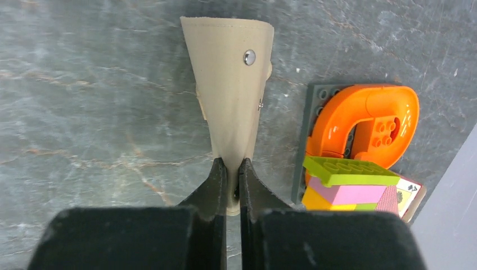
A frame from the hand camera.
| axial distance tip to the holder located at (230, 84) | 12 millimetres |
